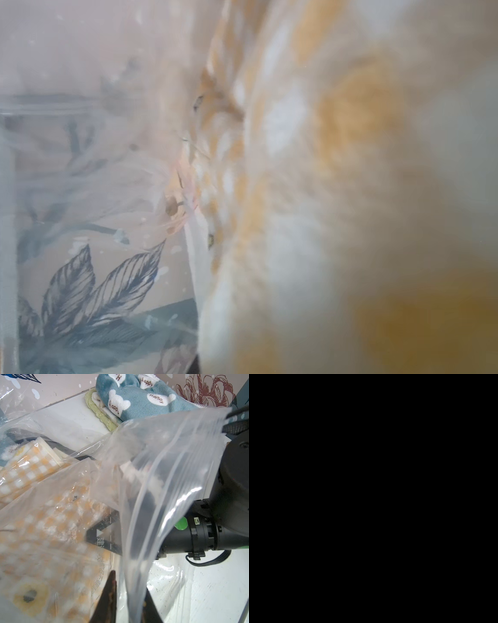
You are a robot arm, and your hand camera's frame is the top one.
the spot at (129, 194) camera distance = 0.70 m
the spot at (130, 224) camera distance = 0.68 m
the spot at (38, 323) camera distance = 0.57 m
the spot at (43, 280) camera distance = 0.60 m
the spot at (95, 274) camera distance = 0.63 m
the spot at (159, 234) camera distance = 0.69 m
